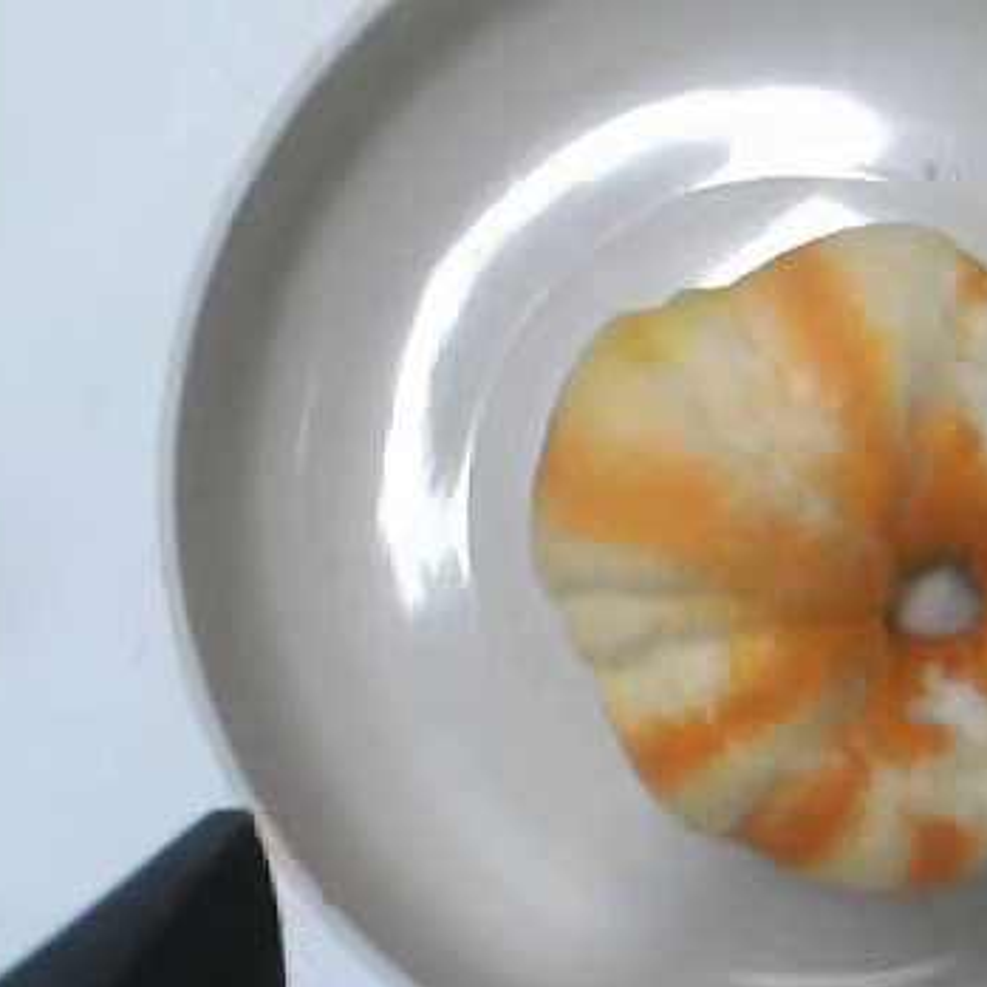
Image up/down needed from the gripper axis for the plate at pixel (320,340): Up.
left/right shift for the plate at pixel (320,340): 6.5 cm left.
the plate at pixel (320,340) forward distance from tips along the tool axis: 16.7 cm.
